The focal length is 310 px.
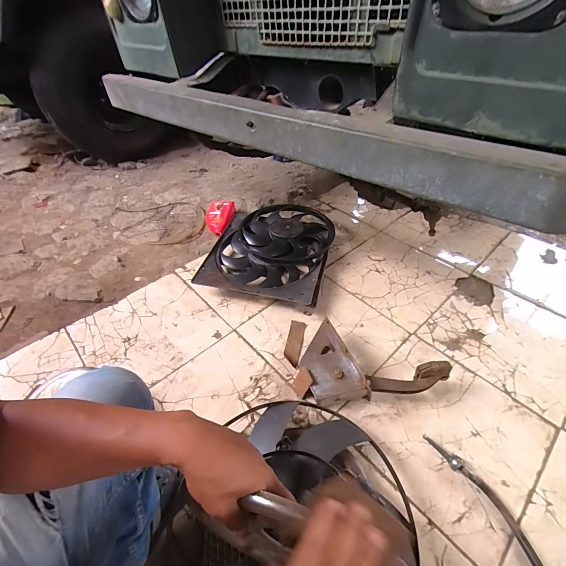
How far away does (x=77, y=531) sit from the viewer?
34.1 cm

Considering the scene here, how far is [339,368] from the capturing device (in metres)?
0.81

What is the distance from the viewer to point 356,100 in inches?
35.92

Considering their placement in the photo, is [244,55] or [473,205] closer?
[473,205]

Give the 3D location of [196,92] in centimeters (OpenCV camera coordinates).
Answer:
(-25.1, -55.0, 89.4)

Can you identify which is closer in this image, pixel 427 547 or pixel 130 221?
pixel 427 547

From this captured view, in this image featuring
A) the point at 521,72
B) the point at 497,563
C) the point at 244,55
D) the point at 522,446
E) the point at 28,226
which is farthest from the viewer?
the point at 28,226

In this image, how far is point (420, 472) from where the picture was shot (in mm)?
704

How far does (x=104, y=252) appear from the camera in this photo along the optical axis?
3.864 feet

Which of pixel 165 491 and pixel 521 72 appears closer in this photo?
pixel 521 72

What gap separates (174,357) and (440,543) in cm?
75.7

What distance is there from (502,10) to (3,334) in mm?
1351

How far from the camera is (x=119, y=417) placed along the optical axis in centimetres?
31.7

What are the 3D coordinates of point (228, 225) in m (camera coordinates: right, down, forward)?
(-0.222, -0.238, 1.270)

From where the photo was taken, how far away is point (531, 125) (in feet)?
1.70

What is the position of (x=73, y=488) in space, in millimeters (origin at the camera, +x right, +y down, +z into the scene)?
(-233, 228, 344)

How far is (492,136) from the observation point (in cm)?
56.3

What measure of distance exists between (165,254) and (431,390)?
3.344 feet

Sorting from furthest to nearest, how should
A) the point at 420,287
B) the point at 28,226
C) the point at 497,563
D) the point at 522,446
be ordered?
1. the point at 28,226
2. the point at 420,287
3. the point at 522,446
4. the point at 497,563

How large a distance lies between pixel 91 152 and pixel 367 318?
61.88 inches

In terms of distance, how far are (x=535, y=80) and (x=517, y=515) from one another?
2.703ft

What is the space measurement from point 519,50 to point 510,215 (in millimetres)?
254

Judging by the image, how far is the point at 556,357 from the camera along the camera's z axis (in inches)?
34.72
